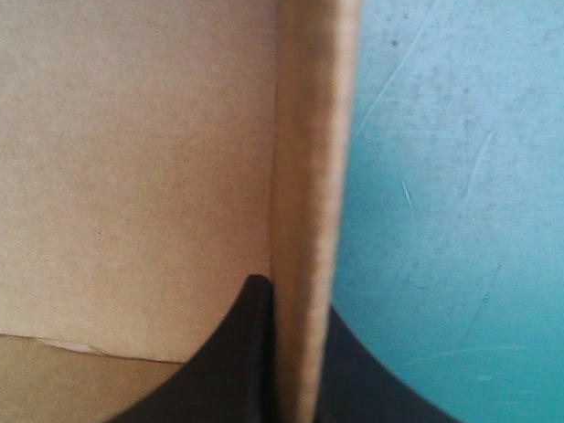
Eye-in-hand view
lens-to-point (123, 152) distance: 18.0 cm
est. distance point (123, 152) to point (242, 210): 5.3 cm
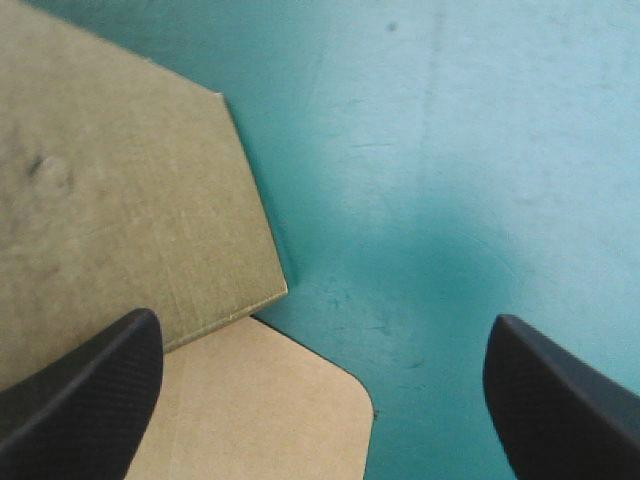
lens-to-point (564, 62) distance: 21.4 cm
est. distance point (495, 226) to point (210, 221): 12.5 cm
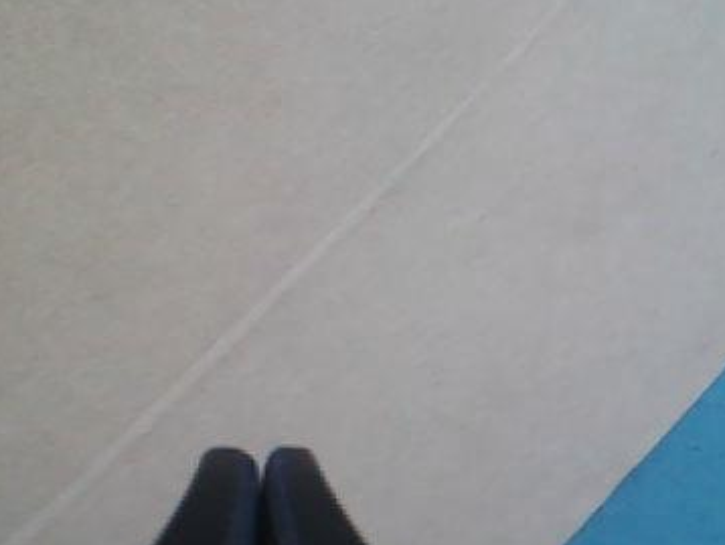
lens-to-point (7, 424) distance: 26.6 cm
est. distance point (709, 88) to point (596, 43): 3.4 cm
